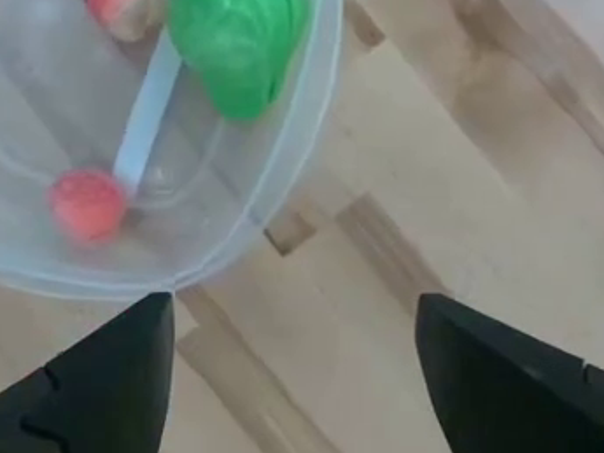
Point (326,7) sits 9.4 inches from the camera.
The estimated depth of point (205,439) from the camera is 9.3 inches.
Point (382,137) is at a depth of 9.4 inches.
